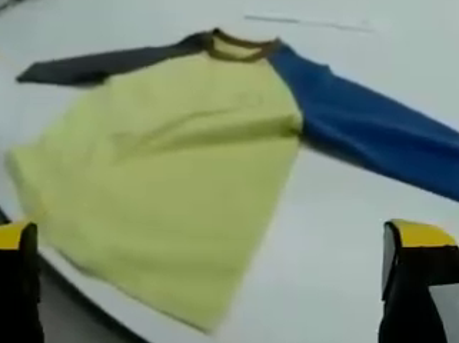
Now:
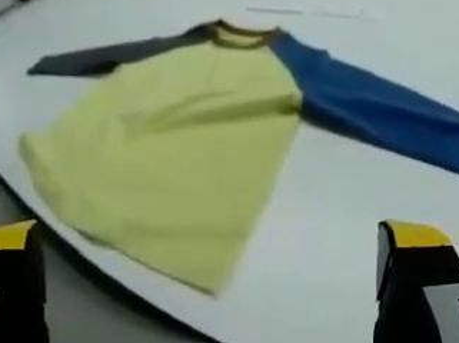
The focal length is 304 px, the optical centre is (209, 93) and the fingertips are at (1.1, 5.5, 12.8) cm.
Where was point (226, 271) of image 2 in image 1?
[221, 307]
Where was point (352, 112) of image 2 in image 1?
[355, 136]
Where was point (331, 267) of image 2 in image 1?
[330, 302]
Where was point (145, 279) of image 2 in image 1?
[136, 314]
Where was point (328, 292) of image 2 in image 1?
[327, 327]
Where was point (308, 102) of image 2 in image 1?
[308, 124]
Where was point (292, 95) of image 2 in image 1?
[292, 115]
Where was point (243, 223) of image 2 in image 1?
[239, 256]
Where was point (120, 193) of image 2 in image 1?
[110, 220]
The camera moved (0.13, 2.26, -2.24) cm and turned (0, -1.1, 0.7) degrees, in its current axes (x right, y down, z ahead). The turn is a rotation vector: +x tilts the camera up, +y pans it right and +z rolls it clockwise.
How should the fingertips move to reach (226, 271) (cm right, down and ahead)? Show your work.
Match in image 1: (221, 307)
Lens distortion: too large to triangulate
Depth ~ 21.3 cm
Right of the camera ~ 1.4 cm
Down from the camera ~ 14.3 cm
From the fingertips = (right, down, depth) - fingertips = (1.4, 14.3, 21.3) - (1.1, 5.5, 12.8) = (0.3, 8.8, 8.5) cm
Would closing now pinch that exact spot? no
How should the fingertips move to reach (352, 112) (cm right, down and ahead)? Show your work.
Match in image 1: (355, 136)
Lens distortion: too large to triangulate
Depth ~ 32.6 cm
Right of the camera ~ 16.7 cm
Down from the camera ~ 2.2 cm
From the fingertips = (right, down, depth) - fingertips = (16.7, 2.2, 32.6) - (1.1, 5.5, 12.8) = (15.6, -3.3, 19.8) cm
Would closing now pinch that exact spot? no
